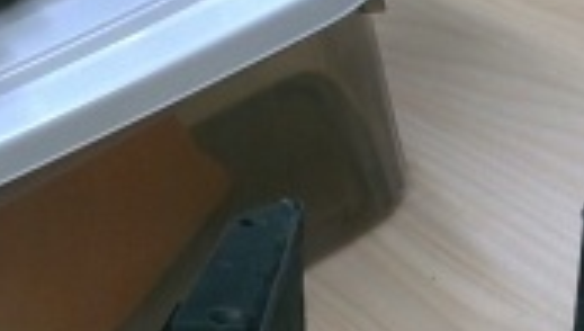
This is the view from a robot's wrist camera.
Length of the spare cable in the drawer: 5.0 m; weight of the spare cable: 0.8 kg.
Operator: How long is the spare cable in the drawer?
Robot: The spare cable is 5.0 m long.
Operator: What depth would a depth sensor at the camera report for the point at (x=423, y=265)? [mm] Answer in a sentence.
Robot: The point at (x=423, y=265) is at a depth of 300 mm.
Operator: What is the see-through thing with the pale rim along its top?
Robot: It is a translucent plastic container with a lid.
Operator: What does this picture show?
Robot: It shows a close-up of a see-through container with a pale lid on a light wood-grain surface, with a dark gripper finger in front of it.
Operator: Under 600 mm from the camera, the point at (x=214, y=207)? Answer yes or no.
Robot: yes
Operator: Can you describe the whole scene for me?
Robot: A translucent container with a pale grey or white lid fills much of the view, and something orange-brown shows on its side or through it. It rests on a light surface with a wood grain. A dark gripper finger reaches up from the bottom, and the image is rather blurry.
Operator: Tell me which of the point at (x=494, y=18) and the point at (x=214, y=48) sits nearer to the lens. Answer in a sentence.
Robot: Between the point at (x=494, y=18) and the point at (x=214, y=48), the one closer to the camera is the point at (x=214, y=48).
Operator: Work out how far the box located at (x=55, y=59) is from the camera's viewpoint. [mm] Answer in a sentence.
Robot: The scene depth at the box located at (x=55, y=59) is 229 mm.
